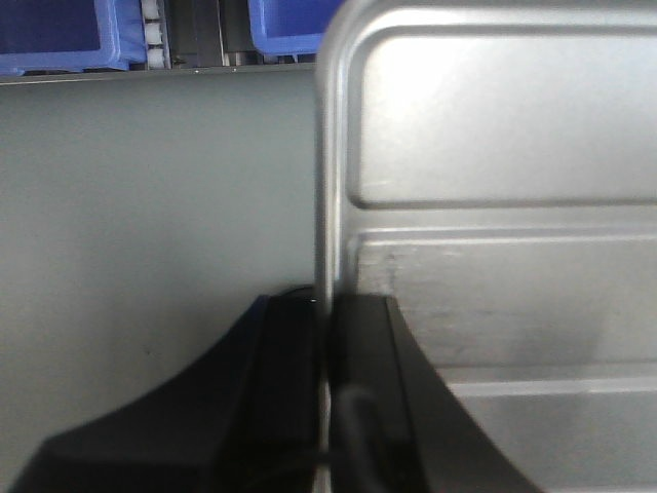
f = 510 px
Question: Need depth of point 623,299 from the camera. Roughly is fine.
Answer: 5 in.

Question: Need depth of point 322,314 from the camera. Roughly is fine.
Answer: 4 in.

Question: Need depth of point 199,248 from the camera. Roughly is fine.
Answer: 37 in.

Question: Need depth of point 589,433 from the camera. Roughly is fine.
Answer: 6 in.

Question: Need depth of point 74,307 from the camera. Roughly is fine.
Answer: 38 in.

